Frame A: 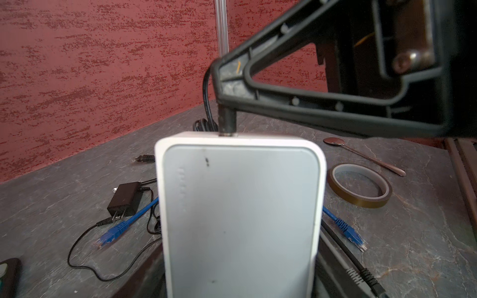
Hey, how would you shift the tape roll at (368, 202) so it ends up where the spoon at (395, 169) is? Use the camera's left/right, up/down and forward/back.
Right 10.4 cm, up 4.0 cm, forward 6.6 cm

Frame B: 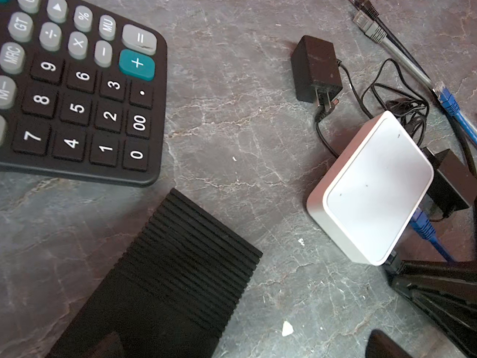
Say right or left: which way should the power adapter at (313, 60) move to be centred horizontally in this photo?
Left

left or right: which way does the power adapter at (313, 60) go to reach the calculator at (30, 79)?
Left

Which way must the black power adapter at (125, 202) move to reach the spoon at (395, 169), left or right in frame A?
Right

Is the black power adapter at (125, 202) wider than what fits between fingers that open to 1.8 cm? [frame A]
Yes

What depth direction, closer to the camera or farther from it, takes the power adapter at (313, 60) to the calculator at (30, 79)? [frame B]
Closer

